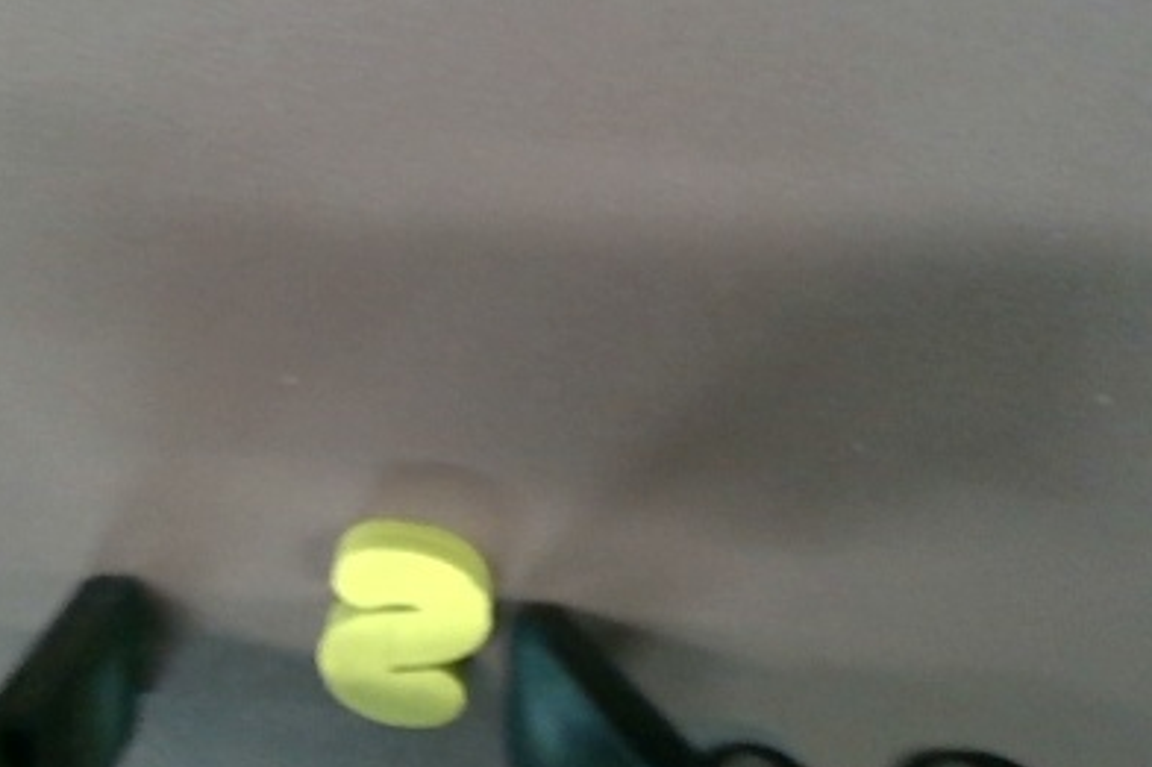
Any idea how wide the yellow letter seen at (409, 618) is (millimetres)? Number only.
=> 19
What is the distance between the camera and the yellow letter seen at (409, 618) (millimetres)? Number only.
=> 138
